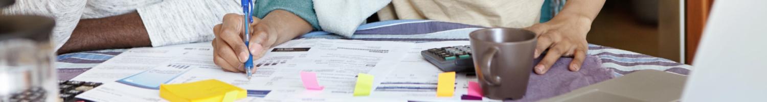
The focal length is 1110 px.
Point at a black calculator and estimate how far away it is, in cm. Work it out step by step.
Pixel: (451, 58)
Endpoints: (421, 54), (473, 60)
Span in pixels = √((473 - 421)² + (60 - 54)²) = 52 px
Actual span ≈ 10.5 cm
Depth = focal length · actual span / span in pixels = 1110 · 10.5 / 52 = 224.1 cm
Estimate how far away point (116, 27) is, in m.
2.654
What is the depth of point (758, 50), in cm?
159.5
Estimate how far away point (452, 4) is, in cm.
283.7
